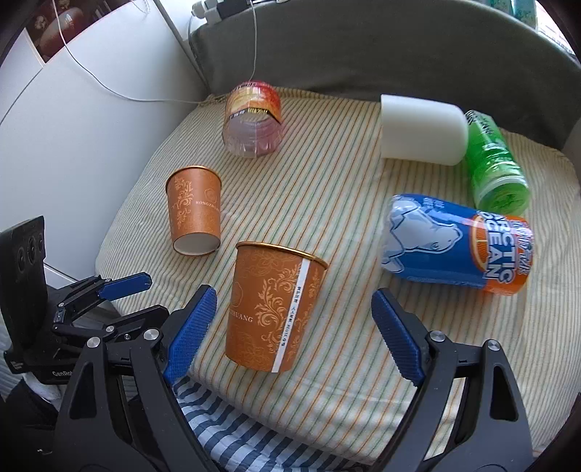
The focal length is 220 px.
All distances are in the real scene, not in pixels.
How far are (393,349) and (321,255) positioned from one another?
125 mm

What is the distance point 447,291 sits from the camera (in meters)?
0.151

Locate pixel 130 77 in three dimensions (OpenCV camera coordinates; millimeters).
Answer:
(-367, -343, 313)

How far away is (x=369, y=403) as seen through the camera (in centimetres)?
12.8

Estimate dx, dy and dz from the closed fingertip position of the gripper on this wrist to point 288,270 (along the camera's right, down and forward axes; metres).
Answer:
(-0.004, -0.011, 0.009)

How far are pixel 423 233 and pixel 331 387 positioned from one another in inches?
5.30

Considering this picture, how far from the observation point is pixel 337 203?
0.747 feet

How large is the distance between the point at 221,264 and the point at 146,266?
5.34 inches

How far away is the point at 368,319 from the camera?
164 mm

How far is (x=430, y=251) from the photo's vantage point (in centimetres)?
12.2

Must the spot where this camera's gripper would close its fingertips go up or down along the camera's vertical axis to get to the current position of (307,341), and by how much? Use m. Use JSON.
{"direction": "down", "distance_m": 0.056}

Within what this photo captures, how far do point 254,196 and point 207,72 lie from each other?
423 mm

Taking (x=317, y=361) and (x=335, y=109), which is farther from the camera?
(x=335, y=109)

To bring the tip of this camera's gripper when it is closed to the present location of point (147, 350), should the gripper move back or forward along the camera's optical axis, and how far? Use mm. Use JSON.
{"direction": "back", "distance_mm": 69}

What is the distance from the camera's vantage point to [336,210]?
22.4 centimetres

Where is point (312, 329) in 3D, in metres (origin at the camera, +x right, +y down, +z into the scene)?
(0.017, 0.082, 0.173)

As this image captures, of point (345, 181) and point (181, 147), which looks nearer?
point (345, 181)

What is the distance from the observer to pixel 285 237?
22.3 cm

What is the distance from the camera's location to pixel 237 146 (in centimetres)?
27.6

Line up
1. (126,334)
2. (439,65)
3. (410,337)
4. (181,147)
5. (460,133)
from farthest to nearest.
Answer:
(181,147), (439,65), (460,133), (126,334), (410,337)

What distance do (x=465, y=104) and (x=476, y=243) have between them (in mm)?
300

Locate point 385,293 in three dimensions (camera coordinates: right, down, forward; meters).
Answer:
(0.048, 0.032, 0.104)

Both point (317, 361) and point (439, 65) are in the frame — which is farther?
point (439, 65)

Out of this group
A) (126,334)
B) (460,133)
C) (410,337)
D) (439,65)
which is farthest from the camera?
(439,65)

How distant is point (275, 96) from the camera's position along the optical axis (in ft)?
0.911

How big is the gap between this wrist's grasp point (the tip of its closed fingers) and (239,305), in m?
0.039

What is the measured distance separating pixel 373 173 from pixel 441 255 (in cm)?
13.8
